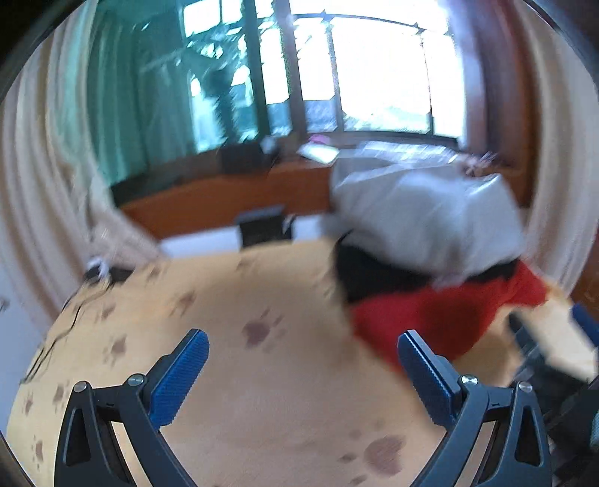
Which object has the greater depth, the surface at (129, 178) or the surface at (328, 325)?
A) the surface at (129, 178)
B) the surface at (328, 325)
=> A
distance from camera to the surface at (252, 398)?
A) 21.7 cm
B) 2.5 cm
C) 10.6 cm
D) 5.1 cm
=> A
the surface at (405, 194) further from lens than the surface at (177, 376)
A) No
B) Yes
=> B
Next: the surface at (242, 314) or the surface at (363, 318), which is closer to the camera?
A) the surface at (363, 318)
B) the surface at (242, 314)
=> A
